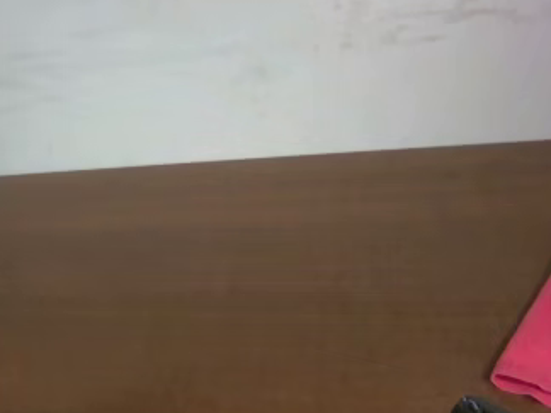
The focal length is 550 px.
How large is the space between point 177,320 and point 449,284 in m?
0.195

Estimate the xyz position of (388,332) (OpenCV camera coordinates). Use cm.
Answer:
(7.1, 8.2, 37.2)

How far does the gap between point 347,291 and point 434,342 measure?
0.240 feet

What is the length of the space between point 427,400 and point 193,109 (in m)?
0.412

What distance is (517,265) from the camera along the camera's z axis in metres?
0.425

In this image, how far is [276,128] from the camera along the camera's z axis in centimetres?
62.9

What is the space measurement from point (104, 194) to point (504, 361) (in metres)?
0.423

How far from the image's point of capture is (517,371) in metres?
0.334

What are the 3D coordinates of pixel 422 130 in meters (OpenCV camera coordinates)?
(0.153, -0.081, 0.621)

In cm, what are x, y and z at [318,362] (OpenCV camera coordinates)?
(2.6, 9.8, 35.0)

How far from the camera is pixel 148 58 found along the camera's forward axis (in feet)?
1.960

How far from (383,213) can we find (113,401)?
28.7 centimetres

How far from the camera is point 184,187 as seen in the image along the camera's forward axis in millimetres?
590

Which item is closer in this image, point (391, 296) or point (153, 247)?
point (391, 296)

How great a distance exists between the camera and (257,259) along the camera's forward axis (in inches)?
18.04

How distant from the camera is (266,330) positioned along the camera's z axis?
380 mm

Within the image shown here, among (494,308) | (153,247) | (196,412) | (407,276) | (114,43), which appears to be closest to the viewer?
(196,412)

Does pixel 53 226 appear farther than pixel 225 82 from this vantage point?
No

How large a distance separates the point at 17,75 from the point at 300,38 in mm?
327

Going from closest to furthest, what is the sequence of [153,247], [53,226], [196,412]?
[196,412] < [153,247] < [53,226]

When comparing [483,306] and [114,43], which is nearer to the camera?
[483,306]

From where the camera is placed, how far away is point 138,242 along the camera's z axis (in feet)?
1.636

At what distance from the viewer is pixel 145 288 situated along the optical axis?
43.2cm
